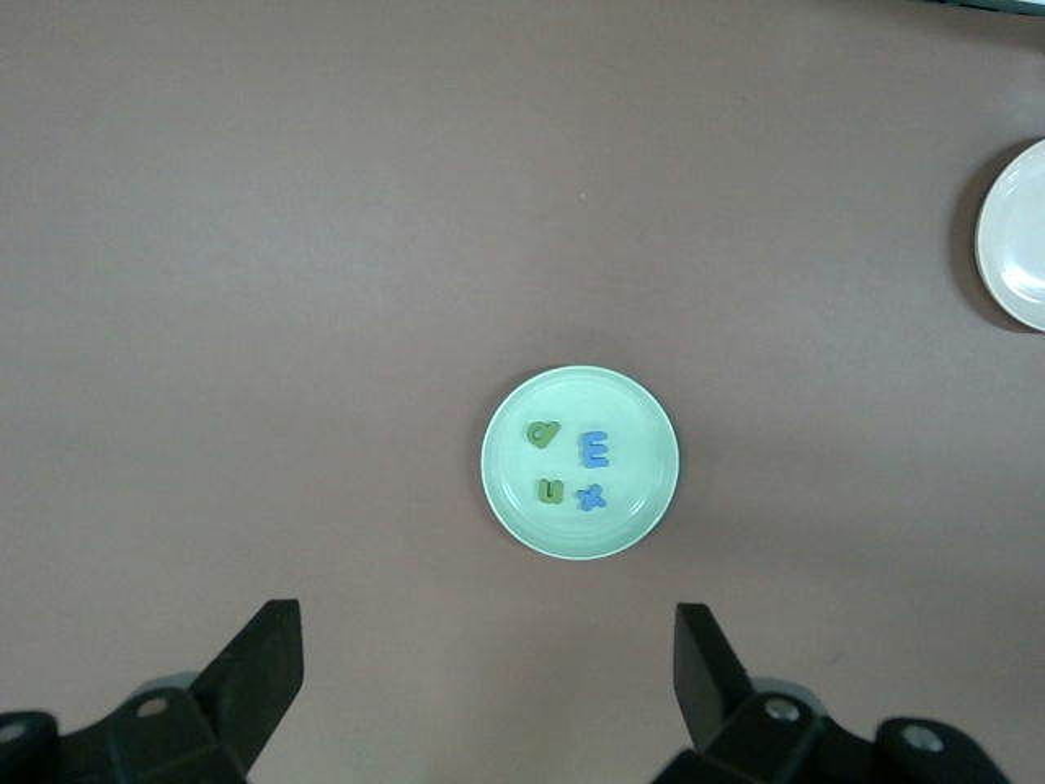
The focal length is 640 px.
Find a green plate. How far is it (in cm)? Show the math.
Location: (578, 464)
Opposite edges: (480, 463), (678, 463)
Span in the image = 678 − 480 = 198 px
True span ≈ 20.1 cm
Depth = focal length × true span ÷ span in the image = 640 × 20.1 ÷ 198 = 65.0 cm
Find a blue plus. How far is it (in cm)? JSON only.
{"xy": [590, 497], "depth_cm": 66.1}
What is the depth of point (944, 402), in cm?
66.6
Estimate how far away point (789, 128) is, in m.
0.64
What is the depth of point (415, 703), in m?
0.70
